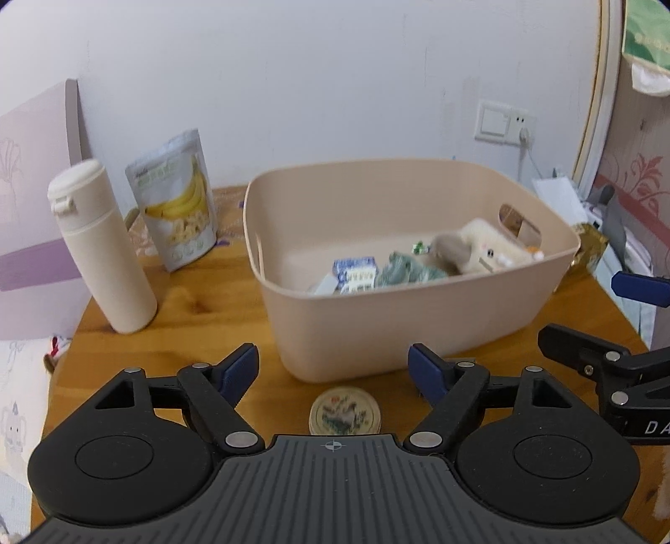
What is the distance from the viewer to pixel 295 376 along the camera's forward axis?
24.9 cm

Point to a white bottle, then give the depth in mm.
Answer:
(101,247), 220 mm

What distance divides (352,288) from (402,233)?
5.19 inches

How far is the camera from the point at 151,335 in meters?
0.286

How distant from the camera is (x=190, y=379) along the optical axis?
0.087 meters

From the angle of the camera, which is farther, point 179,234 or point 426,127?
point 426,127

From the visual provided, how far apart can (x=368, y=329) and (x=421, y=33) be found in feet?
1.760

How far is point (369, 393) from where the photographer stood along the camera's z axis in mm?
247

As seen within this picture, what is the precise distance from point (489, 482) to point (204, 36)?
590 mm

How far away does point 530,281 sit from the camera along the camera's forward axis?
0.690 ft

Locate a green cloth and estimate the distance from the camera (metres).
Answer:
[404,272], 0.237 metres

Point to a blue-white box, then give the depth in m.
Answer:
(356, 270), 0.333 m

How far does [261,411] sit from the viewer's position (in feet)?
0.765

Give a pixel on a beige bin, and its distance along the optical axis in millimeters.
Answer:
[419, 331], 213 millimeters

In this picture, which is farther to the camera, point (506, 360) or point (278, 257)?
point (278, 257)

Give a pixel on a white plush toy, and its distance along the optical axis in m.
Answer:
(482, 251), 0.272 m

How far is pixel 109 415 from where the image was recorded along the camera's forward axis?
0.059 metres

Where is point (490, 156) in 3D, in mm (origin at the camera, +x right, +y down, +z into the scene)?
(354, -267, 606)

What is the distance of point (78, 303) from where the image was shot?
49.6 centimetres

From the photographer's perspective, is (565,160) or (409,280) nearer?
(409,280)

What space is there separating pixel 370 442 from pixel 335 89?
54.9 cm

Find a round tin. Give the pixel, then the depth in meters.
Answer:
(346, 412), 0.214 meters

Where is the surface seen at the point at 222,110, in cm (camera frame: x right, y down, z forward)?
(-19.1, -28.4, 46.2)
